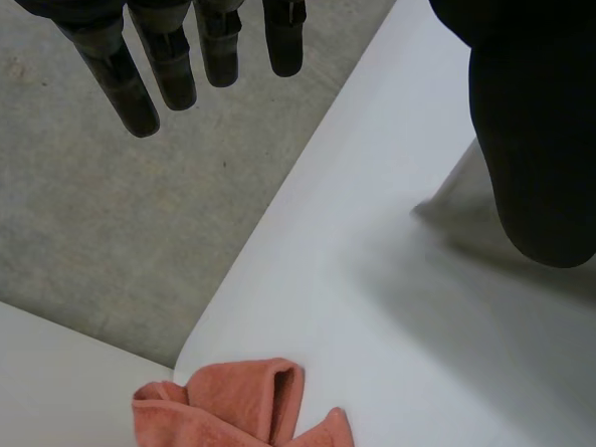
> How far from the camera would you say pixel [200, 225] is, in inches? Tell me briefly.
Pixel [200, 225] lies at roughly 25.9in from the camera.
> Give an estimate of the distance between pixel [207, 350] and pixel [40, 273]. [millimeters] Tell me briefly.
The real-world distance between pixel [207, 350] and pixel [40, 273] is approximately 298mm.
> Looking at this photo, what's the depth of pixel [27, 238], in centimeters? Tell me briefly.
The camera is separated from pixel [27, 238] by 59.6cm.
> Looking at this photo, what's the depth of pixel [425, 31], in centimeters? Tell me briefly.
Pixel [425, 31] has a depth from the camera of 45.7cm.
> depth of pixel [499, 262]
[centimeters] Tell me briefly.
Pixel [499, 262] has a depth from the camera of 20.8cm.
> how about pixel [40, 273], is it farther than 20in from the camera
yes
